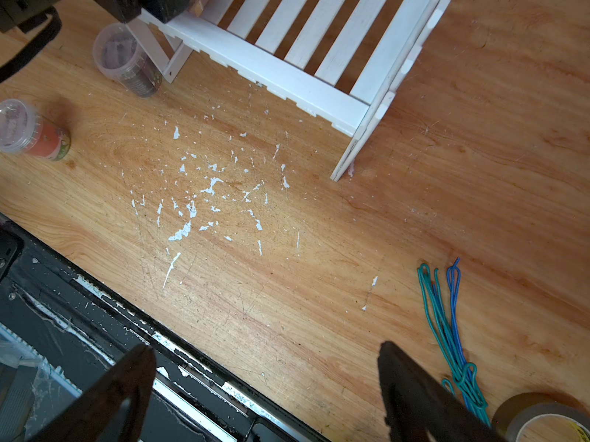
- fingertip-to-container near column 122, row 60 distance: 38.6 cm
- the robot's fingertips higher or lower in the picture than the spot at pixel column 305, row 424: Higher
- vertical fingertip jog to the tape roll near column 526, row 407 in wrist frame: Down 19.4 cm
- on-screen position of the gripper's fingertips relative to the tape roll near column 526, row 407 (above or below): Above
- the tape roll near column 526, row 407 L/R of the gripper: Right
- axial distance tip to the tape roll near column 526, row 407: 8.7 cm
